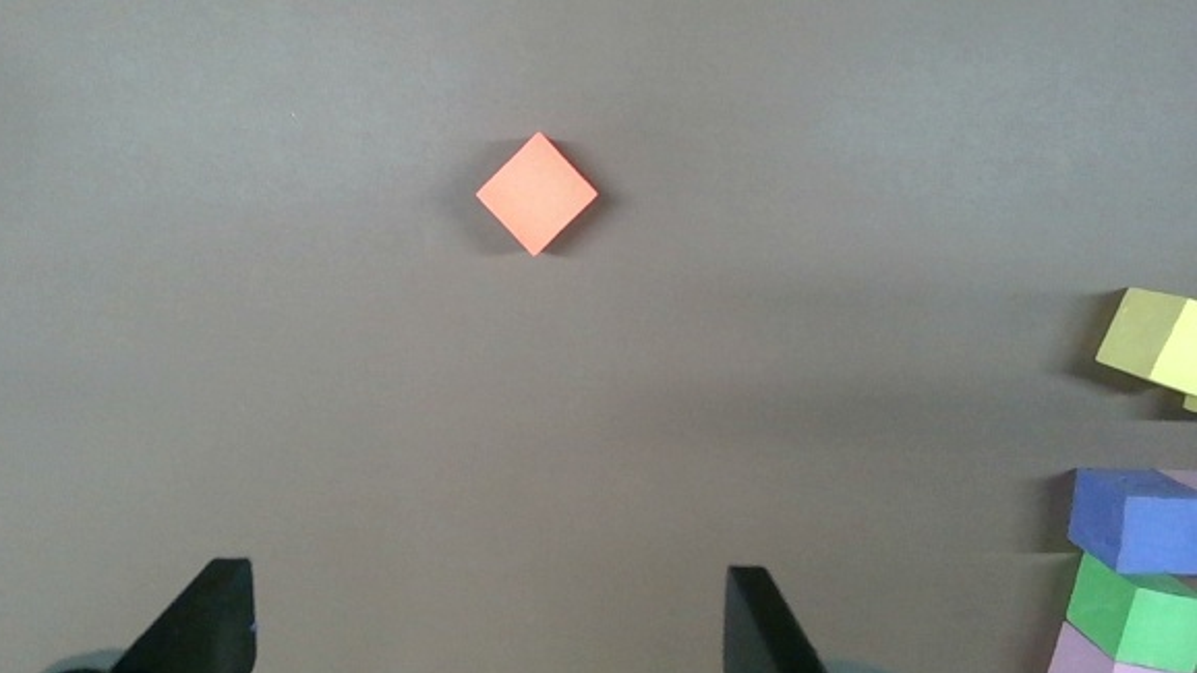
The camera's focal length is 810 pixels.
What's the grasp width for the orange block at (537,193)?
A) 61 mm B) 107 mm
A
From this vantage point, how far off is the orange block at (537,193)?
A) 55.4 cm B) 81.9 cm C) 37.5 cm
A
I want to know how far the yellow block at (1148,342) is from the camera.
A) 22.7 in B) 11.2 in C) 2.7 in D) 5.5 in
A
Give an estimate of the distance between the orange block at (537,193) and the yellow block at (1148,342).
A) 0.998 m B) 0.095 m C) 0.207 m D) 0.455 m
D
